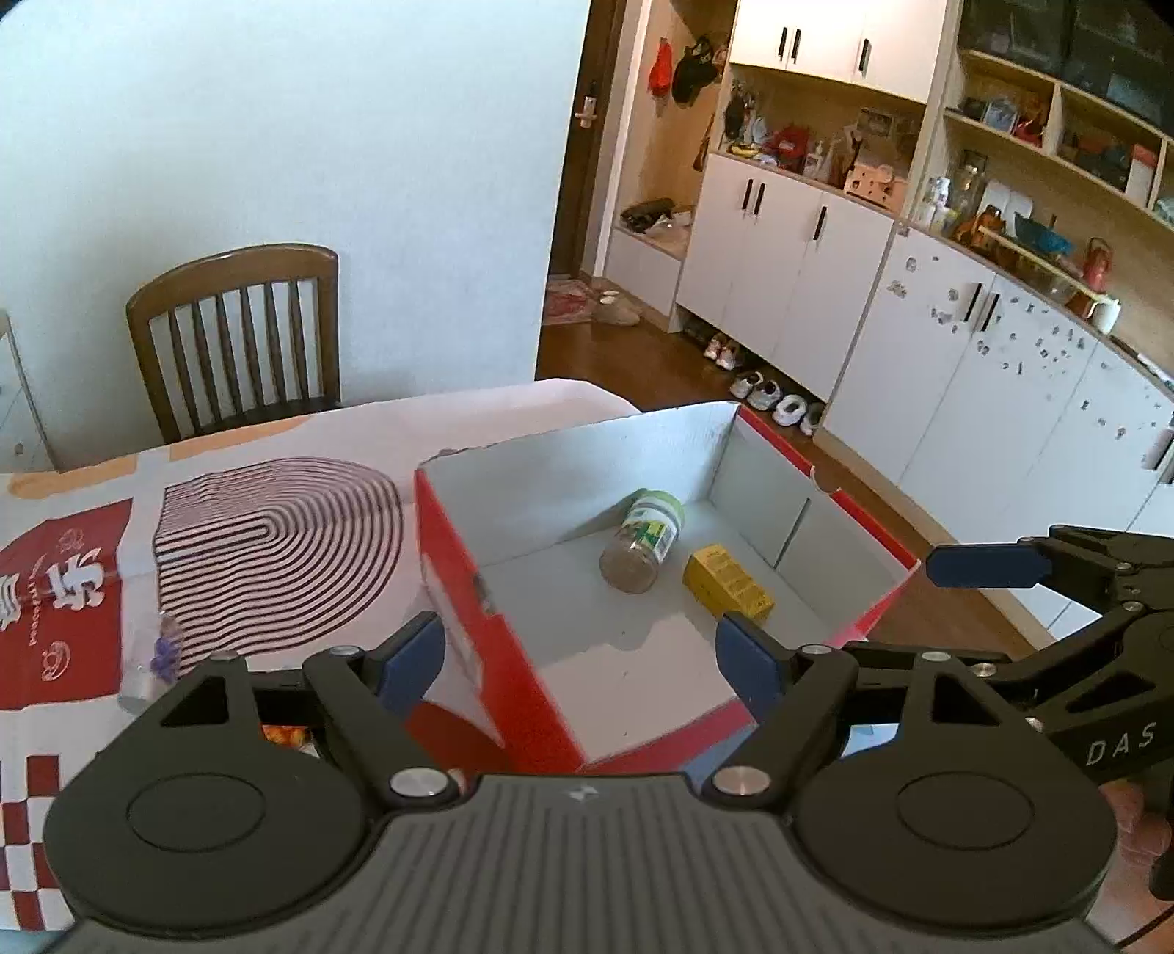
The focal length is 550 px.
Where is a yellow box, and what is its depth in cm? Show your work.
Position in the image: (715, 577)
Endpoints: (706, 607), (745, 571)
Size in the image = √((745 - 706)² + (607 - 571)²) = 53 px
Real size ≈ 4.2 cm
Depth = focal length · real size / size in the image = 550 · 4.2 / 53 = 43.6 cm
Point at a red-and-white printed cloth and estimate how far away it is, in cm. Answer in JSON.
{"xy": [275, 538], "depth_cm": 39.6}
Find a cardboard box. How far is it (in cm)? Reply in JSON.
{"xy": [588, 677], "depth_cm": 36.0}
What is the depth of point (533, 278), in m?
1.311
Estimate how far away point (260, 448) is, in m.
0.484
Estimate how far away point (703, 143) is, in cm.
218.5
